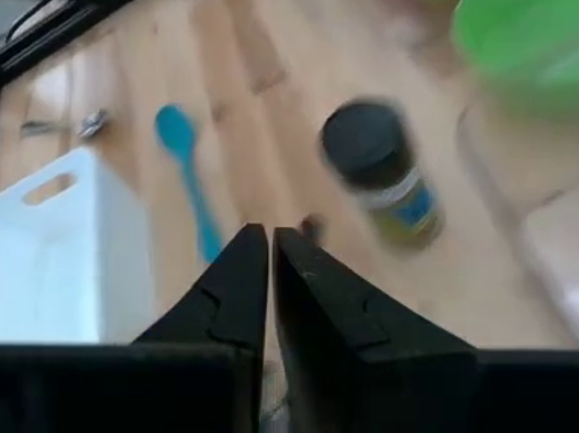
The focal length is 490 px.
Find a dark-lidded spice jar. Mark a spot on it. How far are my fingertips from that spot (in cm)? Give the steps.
Where the fingertips would meet: at (272, 245), depth ≈ 10.9 cm
Dark-lidded spice jar: at (367, 147), depth ≈ 23.8 cm
Ahead = object depth - fingertip depth = 23.8 - 10.9 = 12.9 cm
Right of the fingertips ≈ 5.9 cm
Down from the fingertips ≈ -2.5 cm
Straight-line distance = √(ahead² + right² + down²) = √(12.9² + 5.9² + (-2.5)²) = 14.4 cm
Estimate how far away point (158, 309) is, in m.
0.38
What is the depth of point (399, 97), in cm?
37.3
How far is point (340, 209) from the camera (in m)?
0.35
